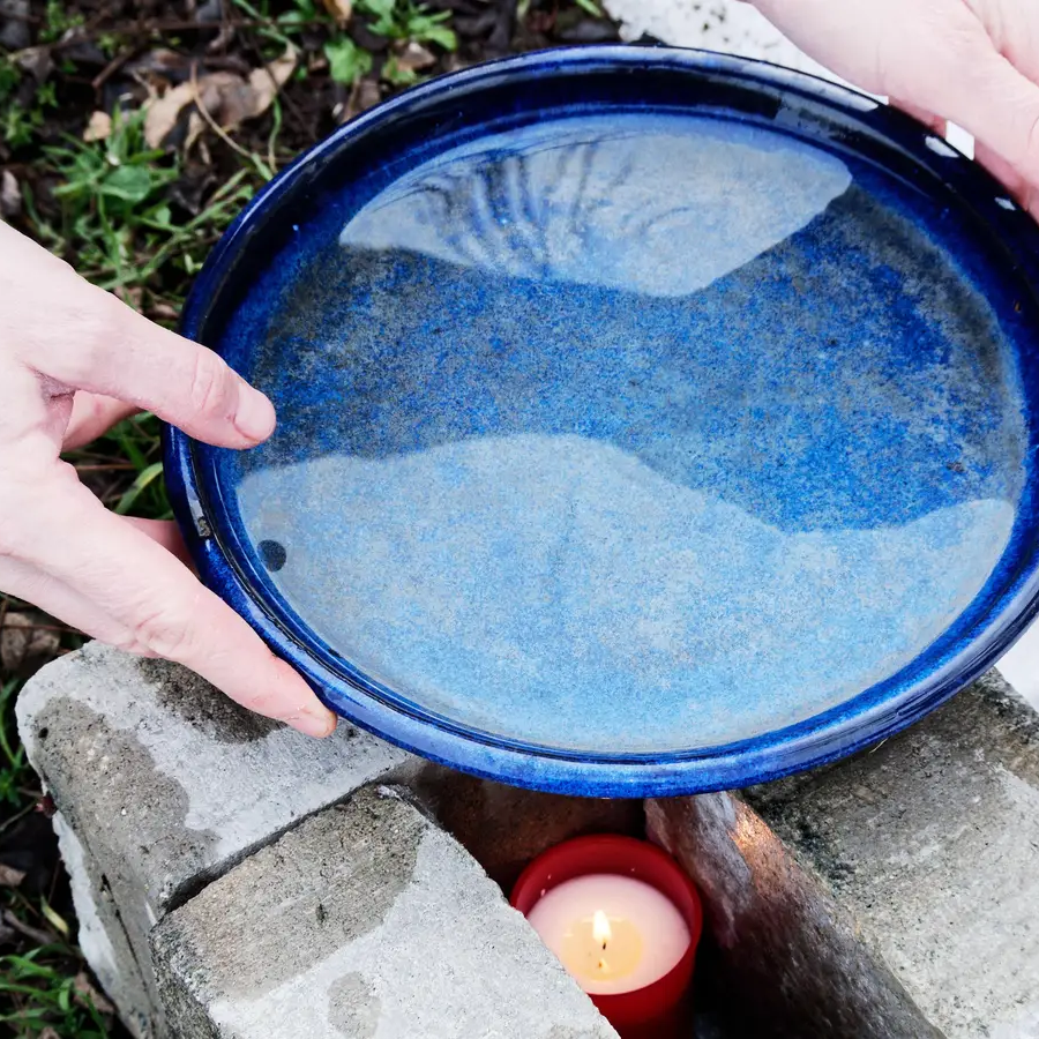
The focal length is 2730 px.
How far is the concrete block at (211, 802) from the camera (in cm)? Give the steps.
Endpoints: (408, 754), (138, 1038)
Physical size ≈ 11.8 cm
Size in pixels = √((408 - 138)² + (1038 - 754)²) = 392 px
Distance = focal length × physical size / size in pixels = 2730 × 11.8 / 392 = 82.2 cm
